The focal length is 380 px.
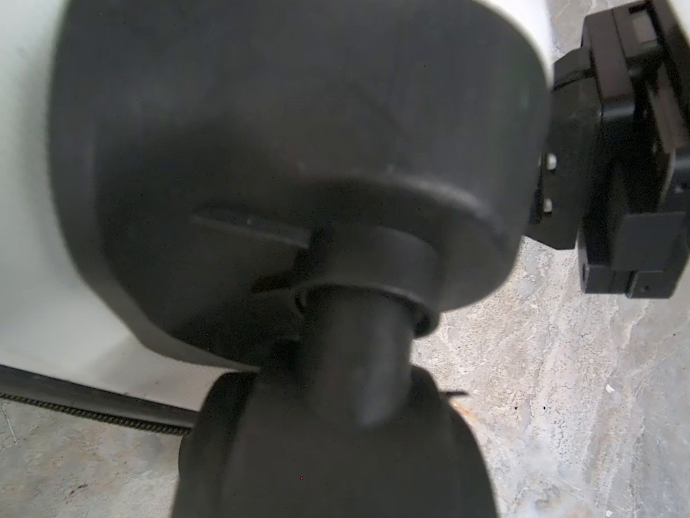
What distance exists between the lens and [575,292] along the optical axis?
33.7 centimetres

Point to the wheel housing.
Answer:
(286, 129)

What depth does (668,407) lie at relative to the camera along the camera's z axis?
12.82 inches

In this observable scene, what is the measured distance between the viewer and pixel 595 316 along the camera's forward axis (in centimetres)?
33.4

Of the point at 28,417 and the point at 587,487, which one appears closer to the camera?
the point at 28,417

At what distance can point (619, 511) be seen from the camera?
0.933 feet

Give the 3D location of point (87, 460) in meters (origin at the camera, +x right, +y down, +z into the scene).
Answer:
(-0.150, 0.109, 0.199)

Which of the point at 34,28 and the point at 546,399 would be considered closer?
the point at 34,28

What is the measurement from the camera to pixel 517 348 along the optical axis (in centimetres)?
30.4

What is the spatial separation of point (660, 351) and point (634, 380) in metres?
0.04

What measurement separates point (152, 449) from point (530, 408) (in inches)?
10.43

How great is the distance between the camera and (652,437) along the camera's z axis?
1.024 feet

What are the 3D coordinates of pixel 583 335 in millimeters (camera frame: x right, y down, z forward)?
(190, 59, 325)

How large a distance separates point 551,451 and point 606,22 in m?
0.25

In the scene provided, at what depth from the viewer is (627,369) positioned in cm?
32.6

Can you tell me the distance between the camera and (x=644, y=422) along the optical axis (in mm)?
314

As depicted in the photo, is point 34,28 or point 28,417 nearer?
point 34,28

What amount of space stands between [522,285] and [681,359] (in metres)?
0.15
